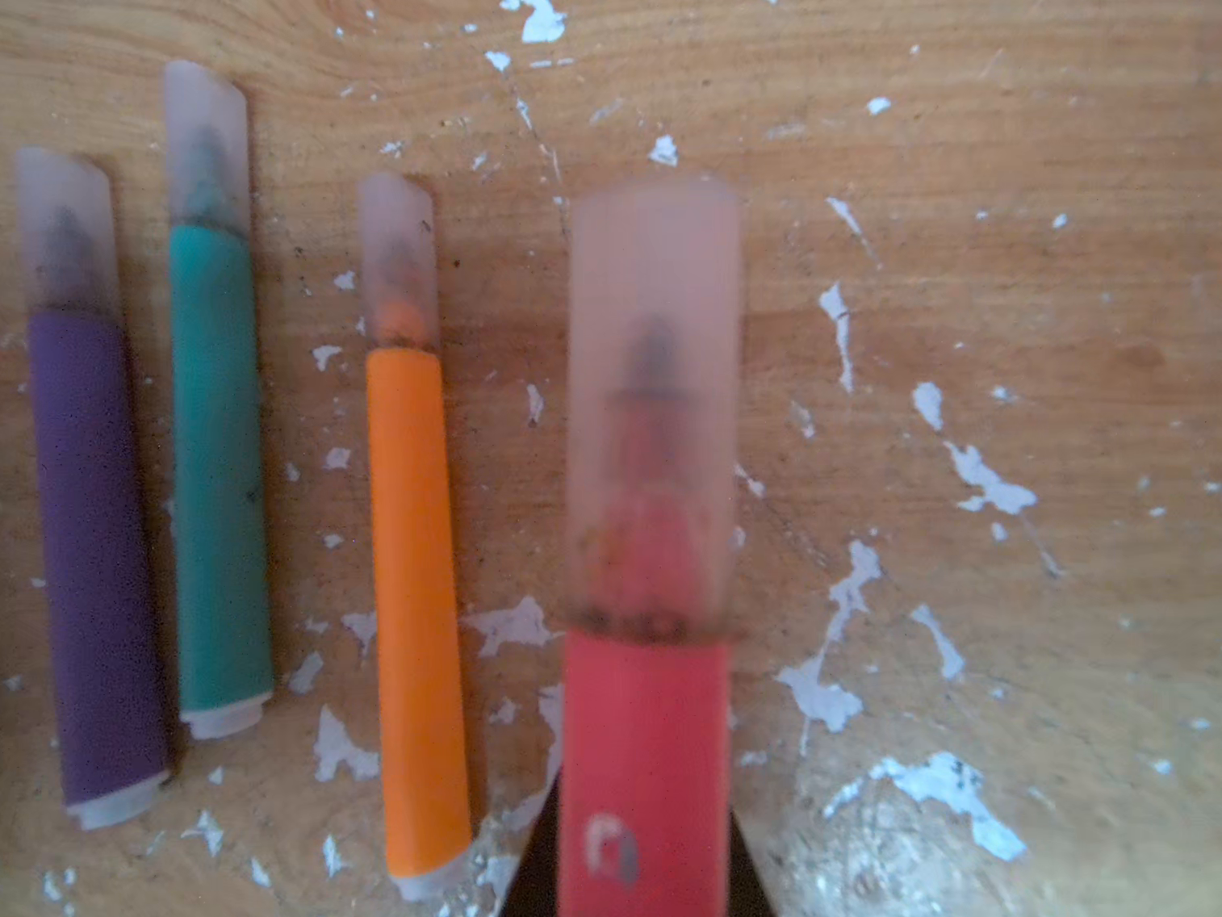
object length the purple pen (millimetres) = 134
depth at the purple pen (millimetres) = 112
